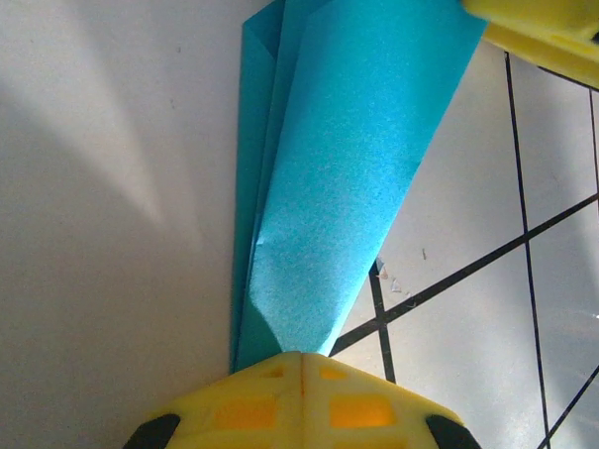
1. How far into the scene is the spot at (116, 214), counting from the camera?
7.2 centimeters
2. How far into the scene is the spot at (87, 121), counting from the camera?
6.9 centimeters
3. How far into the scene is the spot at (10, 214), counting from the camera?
6.2 centimeters
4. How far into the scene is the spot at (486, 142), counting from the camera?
15.4 centimeters
